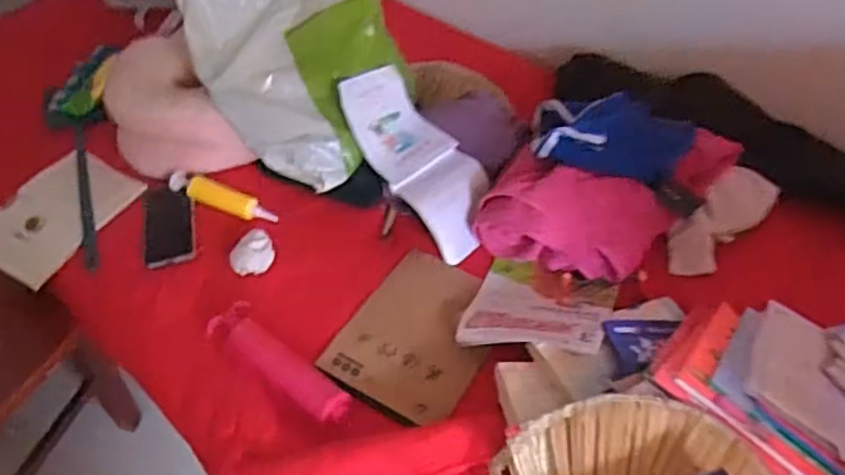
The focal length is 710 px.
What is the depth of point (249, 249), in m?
0.988
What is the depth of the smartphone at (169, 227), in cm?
105.5
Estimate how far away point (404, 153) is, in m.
1.028
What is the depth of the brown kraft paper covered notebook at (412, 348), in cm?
93.5
